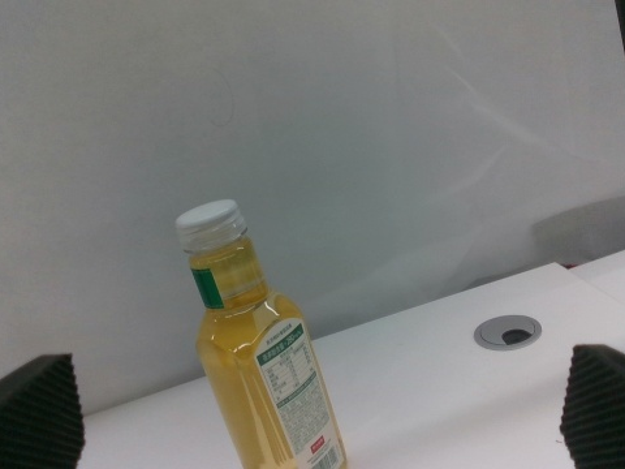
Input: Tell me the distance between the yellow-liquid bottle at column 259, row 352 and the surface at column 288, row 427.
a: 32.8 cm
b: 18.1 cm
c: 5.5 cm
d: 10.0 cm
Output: c
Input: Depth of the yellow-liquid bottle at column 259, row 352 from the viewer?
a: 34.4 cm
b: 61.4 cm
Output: a
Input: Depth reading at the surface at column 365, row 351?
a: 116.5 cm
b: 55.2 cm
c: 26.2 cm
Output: b
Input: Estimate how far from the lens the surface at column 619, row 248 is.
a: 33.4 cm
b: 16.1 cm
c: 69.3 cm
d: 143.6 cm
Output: c
